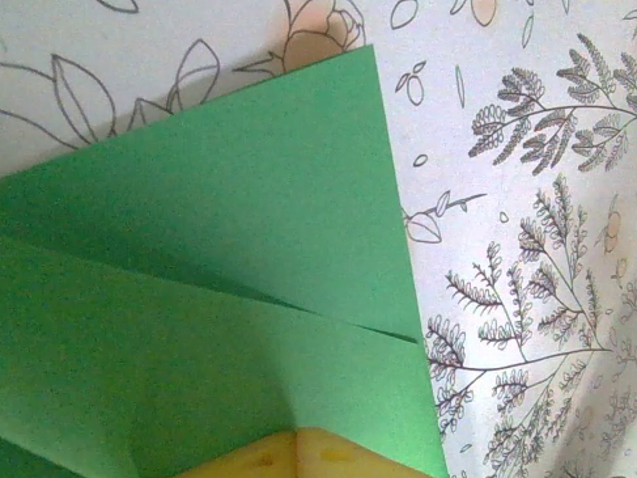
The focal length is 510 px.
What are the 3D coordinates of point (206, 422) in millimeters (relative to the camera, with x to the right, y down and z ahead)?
(-18, 29, 78)

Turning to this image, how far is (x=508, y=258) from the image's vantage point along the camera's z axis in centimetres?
13.3

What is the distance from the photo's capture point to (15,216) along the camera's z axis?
5.8 centimetres

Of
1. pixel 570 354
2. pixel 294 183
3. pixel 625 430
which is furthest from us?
pixel 625 430

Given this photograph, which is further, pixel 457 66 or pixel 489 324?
pixel 489 324

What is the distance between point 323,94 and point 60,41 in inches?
1.60

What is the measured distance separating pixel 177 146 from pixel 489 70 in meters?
0.08

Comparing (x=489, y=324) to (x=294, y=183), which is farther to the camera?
(x=489, y=324)

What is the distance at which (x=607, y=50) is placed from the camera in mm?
153

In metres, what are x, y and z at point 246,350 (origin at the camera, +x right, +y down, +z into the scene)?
(-0.012, 0.018, 0.082)

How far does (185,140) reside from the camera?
0.233 ft

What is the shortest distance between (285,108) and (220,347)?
0.04 meters

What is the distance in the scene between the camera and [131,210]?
2.65 inches

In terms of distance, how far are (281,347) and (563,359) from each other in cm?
11.6

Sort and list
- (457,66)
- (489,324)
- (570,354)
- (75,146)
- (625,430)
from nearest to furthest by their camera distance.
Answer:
(75,146) < (457,66) < (489,324) < (570,354) < (625,430)

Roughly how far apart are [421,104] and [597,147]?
8.3 cm

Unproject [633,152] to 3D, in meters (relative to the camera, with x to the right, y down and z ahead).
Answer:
(0.104, -0.028, 0.176)

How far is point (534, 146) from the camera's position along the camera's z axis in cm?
13.4

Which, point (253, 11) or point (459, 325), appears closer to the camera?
point (253, 11)

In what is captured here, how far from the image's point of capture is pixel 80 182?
0.206 feet

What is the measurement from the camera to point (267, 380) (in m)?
0.09

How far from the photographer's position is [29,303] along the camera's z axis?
60mm

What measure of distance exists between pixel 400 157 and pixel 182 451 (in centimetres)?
6.6
